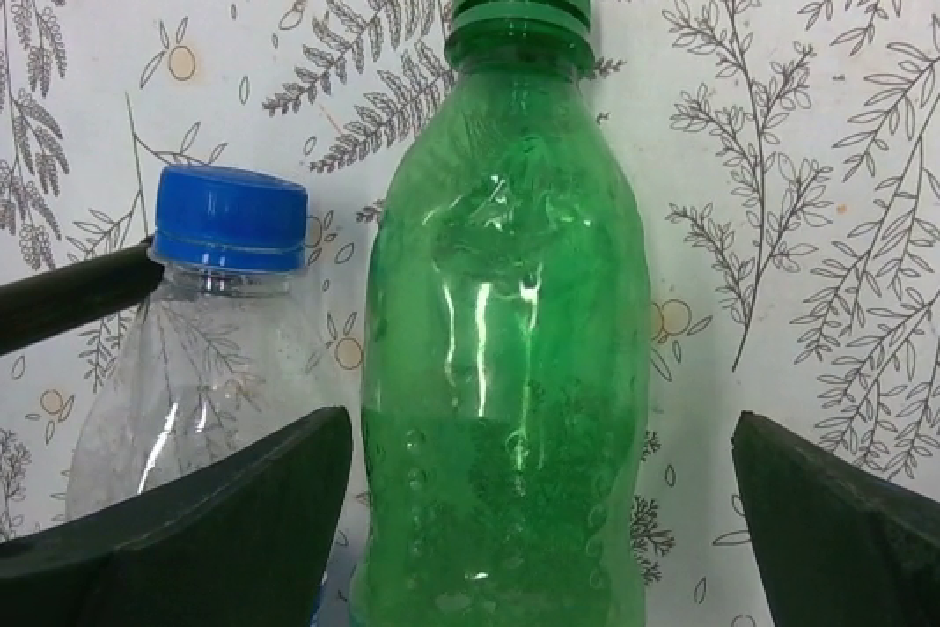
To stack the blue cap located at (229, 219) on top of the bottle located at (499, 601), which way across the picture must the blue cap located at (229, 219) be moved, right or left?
right
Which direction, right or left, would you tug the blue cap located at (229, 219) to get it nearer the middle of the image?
right
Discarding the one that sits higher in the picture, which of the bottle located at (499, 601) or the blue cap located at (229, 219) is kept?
the bottle
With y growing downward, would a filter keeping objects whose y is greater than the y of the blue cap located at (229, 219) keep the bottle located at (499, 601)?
yes
